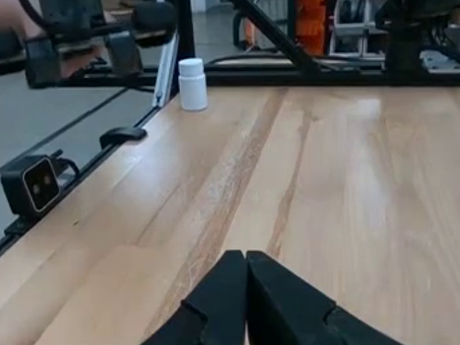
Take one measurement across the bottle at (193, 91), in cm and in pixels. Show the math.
True size ≈ 7.5 cm
Endpoints: (190, 59), (195, 110)
Size in pixels = √((195 − 190)² + (110 − 59)²) = 51 px
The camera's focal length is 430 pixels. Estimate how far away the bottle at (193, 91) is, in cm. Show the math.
Distance = focal length × true size / size in pixels = 430 × 7.5 / 51 = 63.2 cm
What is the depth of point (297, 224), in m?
0.38
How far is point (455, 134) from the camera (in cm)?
50.6
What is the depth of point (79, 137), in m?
2.79
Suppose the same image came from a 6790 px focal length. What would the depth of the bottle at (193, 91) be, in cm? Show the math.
Distance = focal length × true size / size in pixels = 6790 × 7.5 / 51 = 998.5 cm
